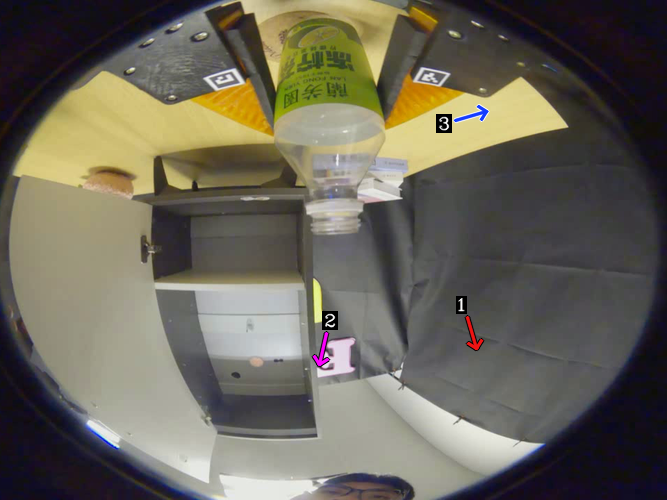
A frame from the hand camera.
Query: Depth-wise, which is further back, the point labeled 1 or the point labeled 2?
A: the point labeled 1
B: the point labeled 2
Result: B
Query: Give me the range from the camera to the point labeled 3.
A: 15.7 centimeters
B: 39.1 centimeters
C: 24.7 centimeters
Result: C
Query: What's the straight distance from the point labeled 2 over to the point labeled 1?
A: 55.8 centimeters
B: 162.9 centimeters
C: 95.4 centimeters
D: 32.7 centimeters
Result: C
